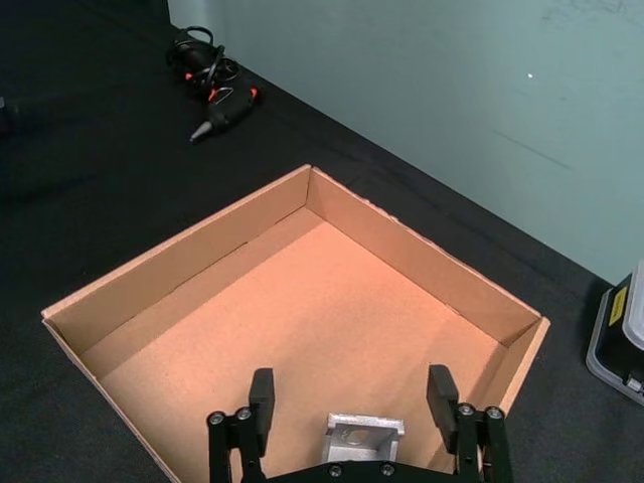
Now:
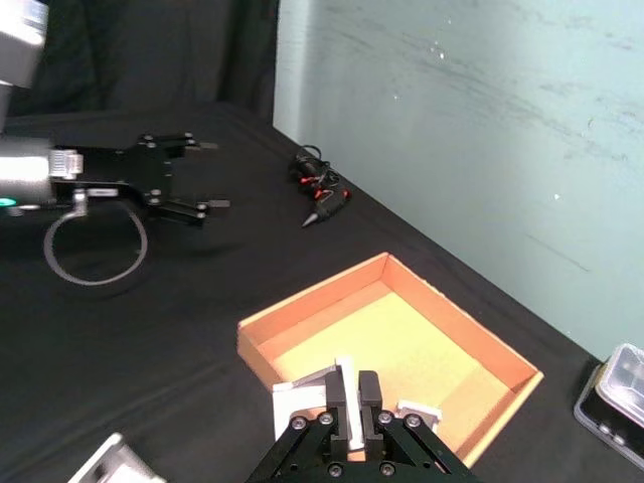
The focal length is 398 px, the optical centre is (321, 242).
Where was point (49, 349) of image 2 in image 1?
out of view
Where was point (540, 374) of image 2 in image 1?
[546, 322]
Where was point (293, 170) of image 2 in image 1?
[174, 64]
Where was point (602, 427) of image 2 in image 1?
[630, 382]
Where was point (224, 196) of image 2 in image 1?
[71, 110]
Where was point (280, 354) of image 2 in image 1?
[139, 349]
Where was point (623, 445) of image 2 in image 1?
out of view
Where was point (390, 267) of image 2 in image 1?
[317, 185]
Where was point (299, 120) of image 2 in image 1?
[206, 16]
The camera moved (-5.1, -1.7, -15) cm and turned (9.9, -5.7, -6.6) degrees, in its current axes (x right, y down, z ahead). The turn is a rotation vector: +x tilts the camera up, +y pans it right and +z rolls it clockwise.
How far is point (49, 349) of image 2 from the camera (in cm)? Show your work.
Match in image 1: out of view, so can't triangulate
Depth ≈ 33.6 cm
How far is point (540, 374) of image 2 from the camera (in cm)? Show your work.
Match in image 1: (546, 322)
Lens distortion: small
With the camera's turn undone = (546, 322) rotated by (-9.9, 5.7, 6.6) degrees = (601, 437)
Parallax in y = 437 - 374 = 63 px
Pixels from centre = 437 - 242 = 195 px
Depth = (focal length * move down - pixels from centre * move ahead) / parallax = (398 * (-1.7) - 195 * (-15)) / 63 = (-676.6 - (-2925)) / 63 = 2248.4 / 63 = 35.7 cm
